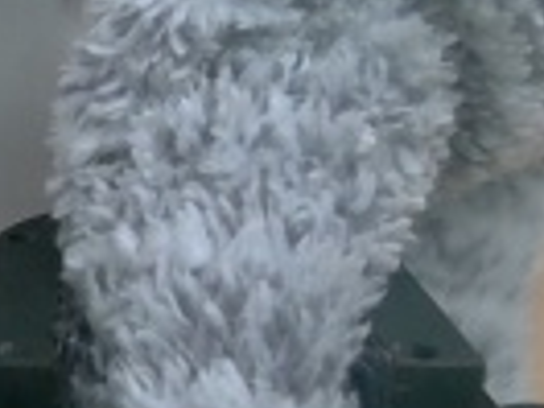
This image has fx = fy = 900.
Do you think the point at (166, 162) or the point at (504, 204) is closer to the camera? point at (166, 162)
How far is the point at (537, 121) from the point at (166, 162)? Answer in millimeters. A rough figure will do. 37
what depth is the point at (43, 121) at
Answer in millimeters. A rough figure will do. 90
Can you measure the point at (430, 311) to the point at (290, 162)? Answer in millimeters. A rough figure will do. 18
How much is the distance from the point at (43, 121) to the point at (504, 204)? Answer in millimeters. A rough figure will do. 52
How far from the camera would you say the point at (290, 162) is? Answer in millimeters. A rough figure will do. 78
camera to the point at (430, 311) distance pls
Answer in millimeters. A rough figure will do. 82
